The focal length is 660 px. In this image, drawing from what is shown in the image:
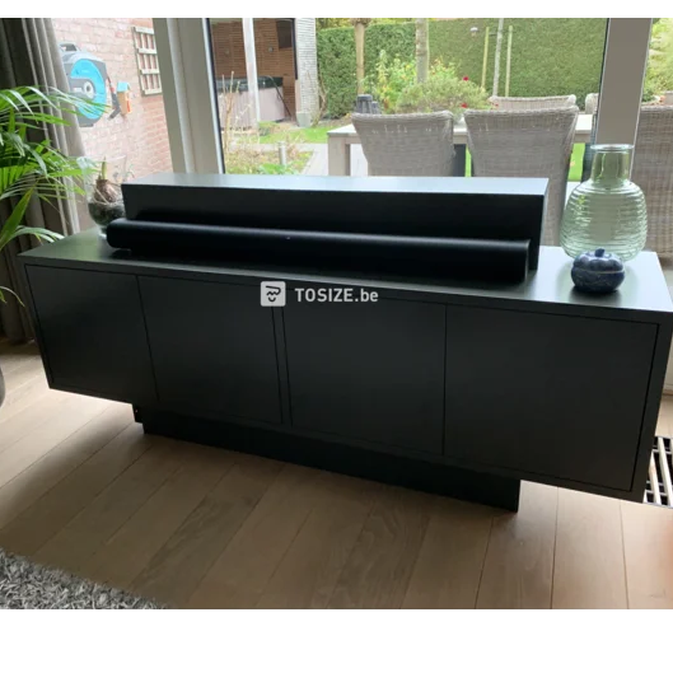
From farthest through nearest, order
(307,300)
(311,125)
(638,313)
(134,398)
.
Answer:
(311,125), (134,398), (307,300), (638,313)

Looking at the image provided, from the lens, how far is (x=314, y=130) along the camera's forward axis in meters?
2.54

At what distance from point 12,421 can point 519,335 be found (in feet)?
5.83

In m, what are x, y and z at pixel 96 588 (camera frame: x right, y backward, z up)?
(-0.58, -1.58, -0.60)

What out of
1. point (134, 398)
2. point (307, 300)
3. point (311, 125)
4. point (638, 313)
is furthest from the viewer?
point (311, 125)

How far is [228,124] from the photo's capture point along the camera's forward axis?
2.65m

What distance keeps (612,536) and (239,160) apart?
1.92 m

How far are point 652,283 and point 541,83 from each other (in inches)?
36.4

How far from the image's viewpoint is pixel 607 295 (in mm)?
1487

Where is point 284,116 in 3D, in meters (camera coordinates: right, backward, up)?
(-0.20, -2.54, 0.86)

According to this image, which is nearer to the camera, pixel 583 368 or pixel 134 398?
pixel 583 368

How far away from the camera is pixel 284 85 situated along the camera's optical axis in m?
2.49

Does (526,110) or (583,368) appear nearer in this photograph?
(583,368)

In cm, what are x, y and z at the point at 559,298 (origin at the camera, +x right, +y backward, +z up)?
(50, -149, 9)

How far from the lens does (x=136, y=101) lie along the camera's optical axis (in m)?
2.73

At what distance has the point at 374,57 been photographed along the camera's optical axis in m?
2.27

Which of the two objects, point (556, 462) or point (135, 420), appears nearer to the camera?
point (556, 462)

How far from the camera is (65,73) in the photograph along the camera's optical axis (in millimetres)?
2544

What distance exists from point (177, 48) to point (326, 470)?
1.71 metres

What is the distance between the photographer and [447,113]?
2.30 m

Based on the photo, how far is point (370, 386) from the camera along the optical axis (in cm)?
171

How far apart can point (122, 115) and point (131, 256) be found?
1180 mm

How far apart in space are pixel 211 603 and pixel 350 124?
5.74ft
